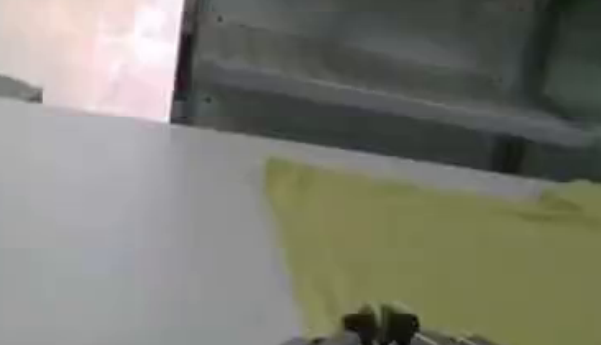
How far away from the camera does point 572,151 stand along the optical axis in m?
1.308

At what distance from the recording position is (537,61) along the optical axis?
1.458m

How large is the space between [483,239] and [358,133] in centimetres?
106.2

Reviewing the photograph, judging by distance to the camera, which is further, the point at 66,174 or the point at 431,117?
the point at 431,117

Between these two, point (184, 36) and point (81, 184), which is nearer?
point (81, 184)

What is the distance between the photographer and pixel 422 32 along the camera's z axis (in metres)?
1.405

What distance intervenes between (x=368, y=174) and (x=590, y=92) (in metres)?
1.325

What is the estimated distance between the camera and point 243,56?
3.559 ft

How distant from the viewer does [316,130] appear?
1.433 metres

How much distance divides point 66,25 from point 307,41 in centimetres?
64.8

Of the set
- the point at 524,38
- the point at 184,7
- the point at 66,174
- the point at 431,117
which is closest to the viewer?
the point at 66,174

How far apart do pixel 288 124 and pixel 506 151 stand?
0.644 metres

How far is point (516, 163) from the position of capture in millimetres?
1524

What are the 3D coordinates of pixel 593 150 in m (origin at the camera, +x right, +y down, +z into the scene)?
(0.698, -0.053, 1.233)

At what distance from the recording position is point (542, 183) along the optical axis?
0.558 meters

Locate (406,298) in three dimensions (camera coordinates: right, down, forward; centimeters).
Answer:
(6.1, 7.2, 30.4)

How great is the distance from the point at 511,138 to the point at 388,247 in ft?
4.272

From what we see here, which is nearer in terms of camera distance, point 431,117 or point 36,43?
point 431,117

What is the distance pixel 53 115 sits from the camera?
446 millimetres

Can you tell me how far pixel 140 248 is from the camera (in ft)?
0.981

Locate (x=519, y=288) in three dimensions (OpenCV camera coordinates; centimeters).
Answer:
(14.4, 7.6, 34.1)

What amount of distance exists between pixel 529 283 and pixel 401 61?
1.117 m

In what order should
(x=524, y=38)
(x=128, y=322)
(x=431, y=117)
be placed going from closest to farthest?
(x=128, y=322) < (x=431, y=117) < (x=524, y=38)
